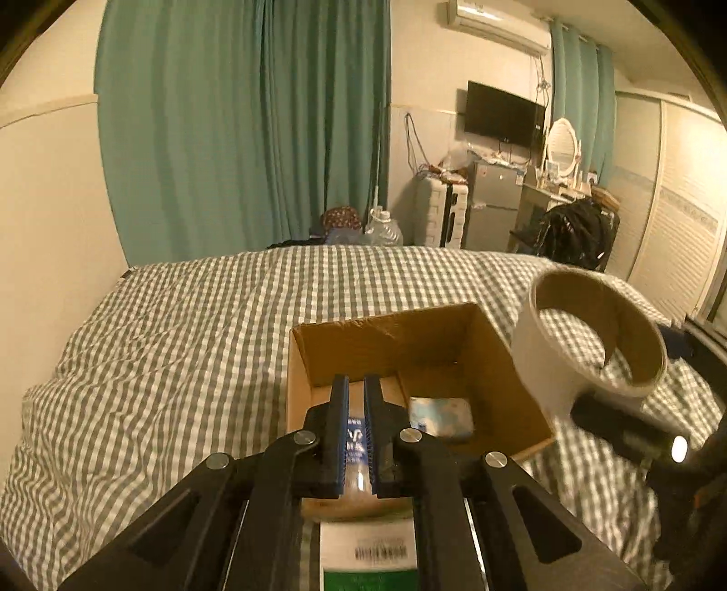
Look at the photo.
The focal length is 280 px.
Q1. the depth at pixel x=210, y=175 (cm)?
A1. Depth: 107.0 cm.

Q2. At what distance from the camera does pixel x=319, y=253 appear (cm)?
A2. 56.7 cm.

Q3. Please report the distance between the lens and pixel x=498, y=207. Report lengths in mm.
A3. The camera is 1632 mm from pixel x=498, y=207.

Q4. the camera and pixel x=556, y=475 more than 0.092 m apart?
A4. Yep.

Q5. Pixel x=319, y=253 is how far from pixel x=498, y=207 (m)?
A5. Roughly 1.618 m in a straight line.

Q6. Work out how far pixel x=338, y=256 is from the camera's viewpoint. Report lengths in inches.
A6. 21.9 in.

